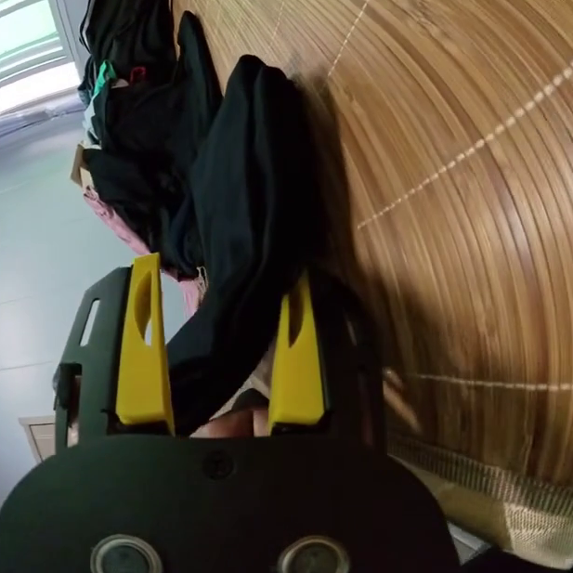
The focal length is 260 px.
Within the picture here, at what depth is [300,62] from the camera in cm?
12.7

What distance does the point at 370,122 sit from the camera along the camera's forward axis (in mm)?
104

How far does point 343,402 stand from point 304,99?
16.3 centimetres

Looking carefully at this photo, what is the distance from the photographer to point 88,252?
1824 millimetres

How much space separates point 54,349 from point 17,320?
0.488 meters

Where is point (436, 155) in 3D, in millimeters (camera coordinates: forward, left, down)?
(82, -58, -46)

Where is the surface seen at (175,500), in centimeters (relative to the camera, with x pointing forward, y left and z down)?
(3.8, 1.9, 4.3)

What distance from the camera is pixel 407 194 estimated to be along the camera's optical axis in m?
0.101

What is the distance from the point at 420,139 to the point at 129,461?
0.133 meters

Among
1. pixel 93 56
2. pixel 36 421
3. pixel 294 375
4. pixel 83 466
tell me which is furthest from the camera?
pixel 36 421

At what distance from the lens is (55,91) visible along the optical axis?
1.473 meters

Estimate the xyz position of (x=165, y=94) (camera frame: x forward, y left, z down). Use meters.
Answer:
(0.394, 0.225, -0.395)

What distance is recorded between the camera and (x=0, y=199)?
4.688 ft

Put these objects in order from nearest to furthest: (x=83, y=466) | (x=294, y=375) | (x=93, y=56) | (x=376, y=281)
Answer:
(x=83, y=466) → (x=294, y=375) → (x=376, y=281) → (x=93, y=56)

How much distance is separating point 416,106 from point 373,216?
0.055 meters

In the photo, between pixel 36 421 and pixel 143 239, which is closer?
pixel 143 239

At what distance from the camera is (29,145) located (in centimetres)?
158.9

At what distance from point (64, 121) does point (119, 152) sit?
2.759 meters

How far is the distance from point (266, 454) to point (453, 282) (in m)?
0.087

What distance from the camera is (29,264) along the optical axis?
1.559m

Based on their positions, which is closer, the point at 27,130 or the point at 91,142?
the point at 91,142

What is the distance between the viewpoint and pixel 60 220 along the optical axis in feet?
5.697

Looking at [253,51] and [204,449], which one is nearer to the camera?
[204,449]
